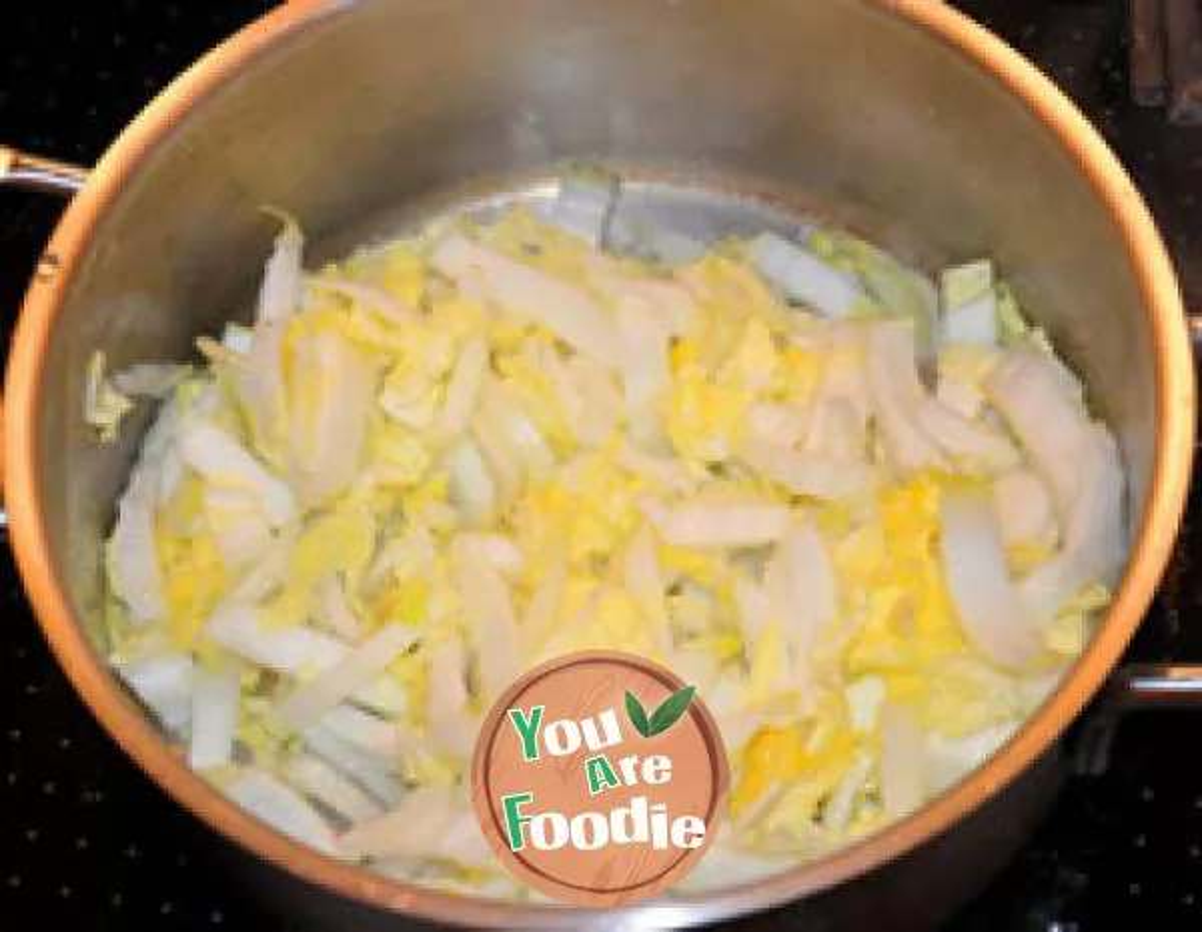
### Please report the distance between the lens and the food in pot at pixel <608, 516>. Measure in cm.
The camera is 50.8 centimeters from the food in pot at pixel <608, 516>.

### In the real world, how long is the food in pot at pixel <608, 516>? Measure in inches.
About 8.5 inches, I think.

